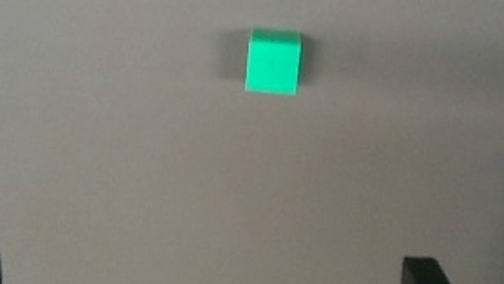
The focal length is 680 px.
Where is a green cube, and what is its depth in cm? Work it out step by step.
Position in the image: (272, 51)
Edge pixels: (271, 93), (276, 32)
Apparent size = sqrt((276 - 271)^2 + (93 - 32)^2) = 61 px
Real size ≈ 4.3 cm
Depth = focal length * real size / apparent size = 680 * 4.3 / 61 = 47.9 cm
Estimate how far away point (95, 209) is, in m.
0.539
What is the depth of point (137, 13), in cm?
49.1
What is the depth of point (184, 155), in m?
0.520
